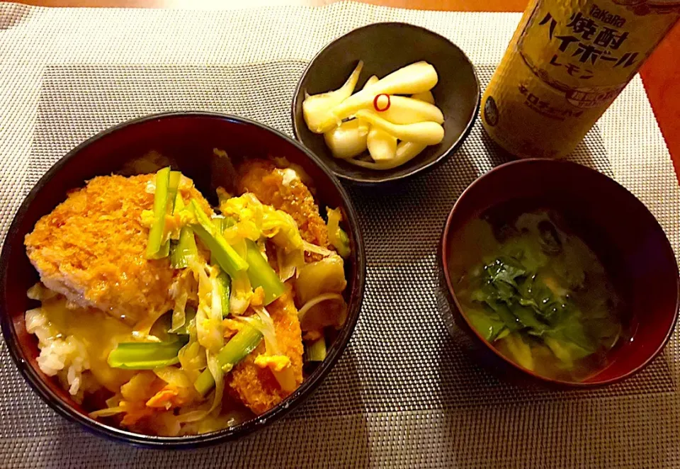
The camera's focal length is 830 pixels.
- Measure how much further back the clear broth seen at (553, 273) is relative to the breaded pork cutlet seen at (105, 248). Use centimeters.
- 6.8 centimetres
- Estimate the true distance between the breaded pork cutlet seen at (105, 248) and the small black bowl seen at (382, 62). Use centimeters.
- 20.9 centimetres
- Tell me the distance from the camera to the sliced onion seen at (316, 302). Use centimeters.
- 37.4 centimetres
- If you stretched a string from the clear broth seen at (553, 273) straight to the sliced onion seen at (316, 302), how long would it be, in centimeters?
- 12.9 centimetres
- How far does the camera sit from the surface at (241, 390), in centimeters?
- 34.7 centimetres
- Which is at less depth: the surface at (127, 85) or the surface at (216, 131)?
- the surface at (216, 131)
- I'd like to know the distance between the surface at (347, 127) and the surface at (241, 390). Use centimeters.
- 17.1 centimetres
